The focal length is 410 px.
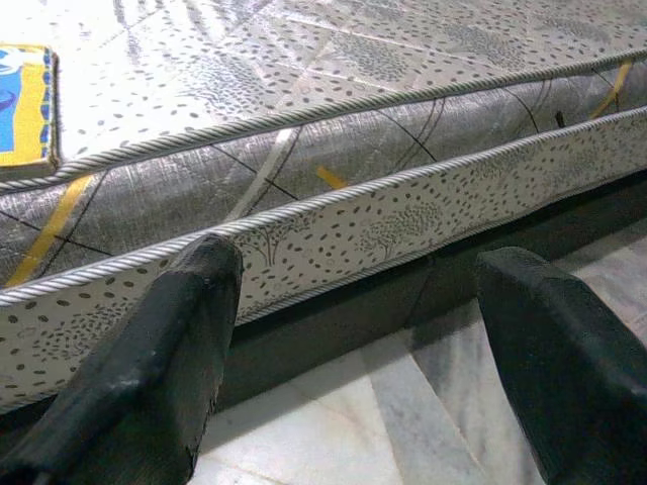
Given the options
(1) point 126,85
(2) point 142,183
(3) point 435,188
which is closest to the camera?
(2) point 142,183

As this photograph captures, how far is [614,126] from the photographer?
0.540m

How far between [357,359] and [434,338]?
14.5 centimetres

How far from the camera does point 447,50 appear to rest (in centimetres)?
46.3

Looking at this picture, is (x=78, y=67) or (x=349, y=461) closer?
(x=78, y=67)

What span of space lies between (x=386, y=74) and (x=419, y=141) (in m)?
0.080

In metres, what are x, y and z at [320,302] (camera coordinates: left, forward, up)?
(0.002, 0.499, -0.079)

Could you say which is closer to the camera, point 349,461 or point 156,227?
point 156,227

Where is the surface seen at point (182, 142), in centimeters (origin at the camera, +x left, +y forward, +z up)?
(10.4, 30.7, 7.0)

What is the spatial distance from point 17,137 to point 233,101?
15.7cm

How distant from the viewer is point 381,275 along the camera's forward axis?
0.531 meters

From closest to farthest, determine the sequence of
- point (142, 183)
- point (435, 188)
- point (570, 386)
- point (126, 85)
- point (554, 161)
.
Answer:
point (570, 386)
point (142, 183)
point (126, 85)
point (435, 188)
point (554, 161)

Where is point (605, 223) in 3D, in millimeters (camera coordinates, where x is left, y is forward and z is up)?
(-577, 842, 27)

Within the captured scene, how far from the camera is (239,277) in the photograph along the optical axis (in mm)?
99

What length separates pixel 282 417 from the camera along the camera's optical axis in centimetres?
60.9

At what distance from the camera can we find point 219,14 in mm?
475

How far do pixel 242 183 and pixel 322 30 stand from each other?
0.799ft

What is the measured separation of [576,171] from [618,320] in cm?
61.6

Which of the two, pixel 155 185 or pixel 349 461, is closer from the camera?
pixel 155 185

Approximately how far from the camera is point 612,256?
0.884 m

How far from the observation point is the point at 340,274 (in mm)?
469

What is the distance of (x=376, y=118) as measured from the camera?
36.8cm

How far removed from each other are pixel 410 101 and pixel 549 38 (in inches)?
10.47
